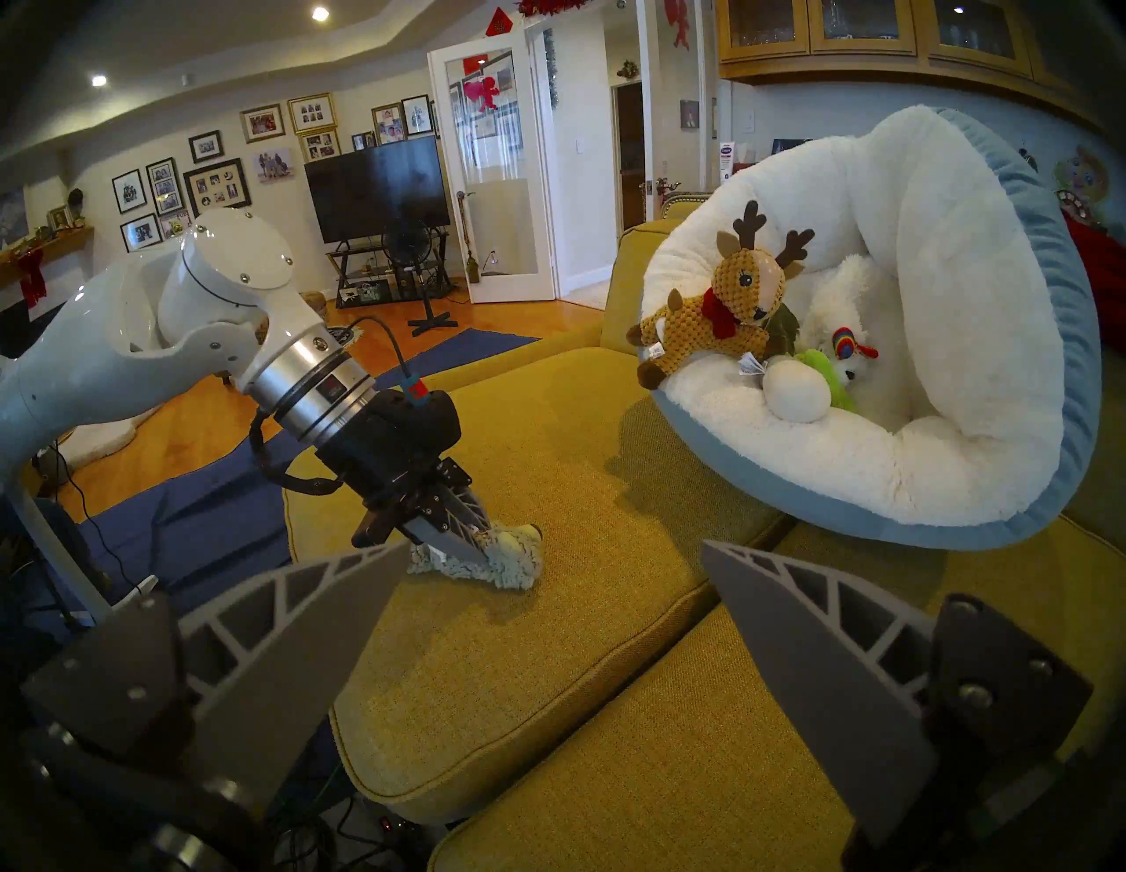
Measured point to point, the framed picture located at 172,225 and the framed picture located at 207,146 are 0.85m apart.
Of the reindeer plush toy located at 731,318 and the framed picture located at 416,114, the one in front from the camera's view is the reindeer plush toy.
